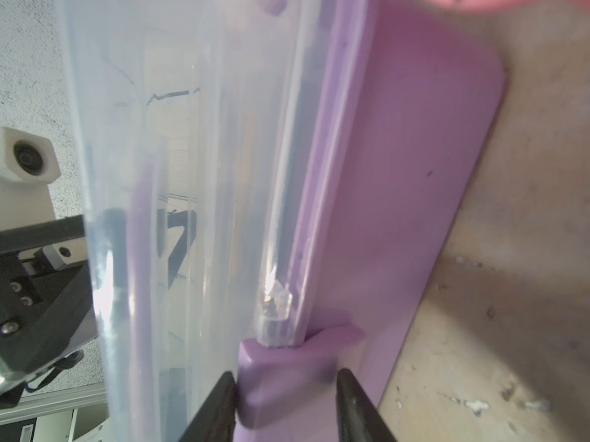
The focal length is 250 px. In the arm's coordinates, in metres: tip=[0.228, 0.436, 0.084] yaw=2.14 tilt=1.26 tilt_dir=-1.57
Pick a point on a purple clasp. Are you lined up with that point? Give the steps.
Purple clasp: pixel (283, 377)
Going straight down, the gripper lands at: (419, 344)
Gap right in the image: about 0.013 m, after correcting for the viewing angle (in raw pixels, the point is left of the landing spot)
Gap up in the image: about 0.004 m
Image right, in the arm's axes = (cos(yaw), sin(yaw)) = (cos(2.14), sin(2.14)) = (-0.539, 0.842)
Image up, in the arm's axes = (-sin(yaw), cos(yaw)) = (-0.842, -0.539)
Move = gap right * image right + gap up * image up = 0.013 * (-0.539, 0.842) + 0.004 * (-0.842, -0.539) = (-0.010, 0.009) m
New position = tip + move = (0.228, 0.436) + (-0.010, 0.009) = (0.218, 0.445) m
Length of the move = sqrt((-0.010)^2 + 0.009^2) = 0.013 m
Lined up (within 0.02 m)? 0.013 < 0.02, so yes
